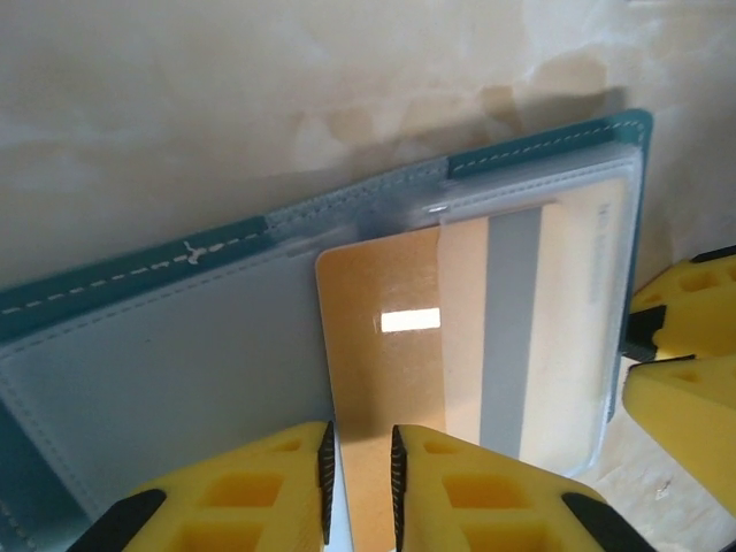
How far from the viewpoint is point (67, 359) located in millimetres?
73

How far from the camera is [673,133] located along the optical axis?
131 millimetres

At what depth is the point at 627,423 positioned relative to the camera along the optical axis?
0.182 m

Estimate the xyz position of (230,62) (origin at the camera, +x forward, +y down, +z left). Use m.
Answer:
(0.074, -0.036, 0.021)

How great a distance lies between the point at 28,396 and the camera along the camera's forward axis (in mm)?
72

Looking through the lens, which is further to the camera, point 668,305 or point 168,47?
point 668,305

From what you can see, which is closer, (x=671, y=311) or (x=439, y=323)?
(x=439, y=323)

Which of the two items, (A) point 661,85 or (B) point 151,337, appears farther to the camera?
(A) point 661,85

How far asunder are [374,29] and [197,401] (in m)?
0.077

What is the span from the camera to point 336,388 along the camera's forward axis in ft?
0.305

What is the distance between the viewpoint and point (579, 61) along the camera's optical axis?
0.349 ft

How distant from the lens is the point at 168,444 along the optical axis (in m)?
0.086

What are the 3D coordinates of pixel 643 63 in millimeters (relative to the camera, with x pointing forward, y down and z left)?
(116, -56, -73)

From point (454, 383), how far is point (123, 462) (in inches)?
2.71

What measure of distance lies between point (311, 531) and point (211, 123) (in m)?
0.068

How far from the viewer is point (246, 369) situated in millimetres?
87

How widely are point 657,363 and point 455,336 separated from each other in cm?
6.6
